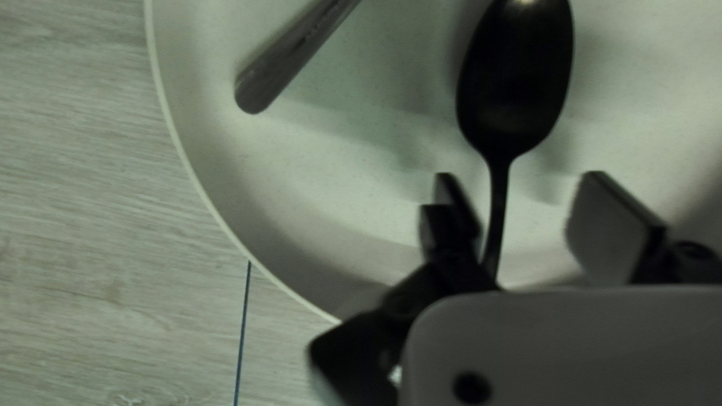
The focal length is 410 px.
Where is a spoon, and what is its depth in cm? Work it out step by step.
Pixel: (517, 64)
Endpoints: (457, 119), (541, 141)
Size in pixels = √((541 − 457)² + (141 − 119)²) = 87 px
True size ≈ 3.2 cm
Depth = focal length × true size ÷ size in pixels = 410 × 3.2 ÷ 87 = 15.1 cm
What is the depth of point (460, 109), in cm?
15.4
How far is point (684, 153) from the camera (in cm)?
16.6
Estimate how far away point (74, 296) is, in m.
0.198
